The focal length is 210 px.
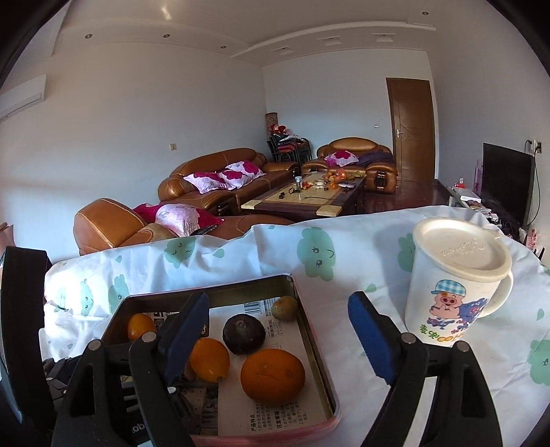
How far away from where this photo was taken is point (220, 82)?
2840mm

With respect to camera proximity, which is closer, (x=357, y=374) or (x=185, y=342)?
(x=185, y=342)

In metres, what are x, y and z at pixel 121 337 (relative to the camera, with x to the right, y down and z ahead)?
(-0.168, 0.108, 0.162)

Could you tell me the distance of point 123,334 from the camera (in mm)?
167

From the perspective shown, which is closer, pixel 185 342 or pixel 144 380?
pixel 144 380

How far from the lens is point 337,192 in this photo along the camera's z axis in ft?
5.510

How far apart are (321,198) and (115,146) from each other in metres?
2.303

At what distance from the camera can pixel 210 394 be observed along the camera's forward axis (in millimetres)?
133

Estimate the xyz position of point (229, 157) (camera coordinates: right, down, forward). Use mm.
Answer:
(-733, -1214, 3011)

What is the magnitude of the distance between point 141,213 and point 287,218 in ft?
3.539

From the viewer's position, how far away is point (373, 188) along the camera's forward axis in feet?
9.373

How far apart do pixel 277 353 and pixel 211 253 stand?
14.7cm

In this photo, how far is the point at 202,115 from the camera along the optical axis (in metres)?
2.722

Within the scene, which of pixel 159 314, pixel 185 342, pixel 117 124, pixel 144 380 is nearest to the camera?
pixel 144 380

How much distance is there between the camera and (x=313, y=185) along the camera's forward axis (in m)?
1.908

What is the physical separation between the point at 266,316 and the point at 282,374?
9.4 cm

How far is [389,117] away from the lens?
310.8 cm
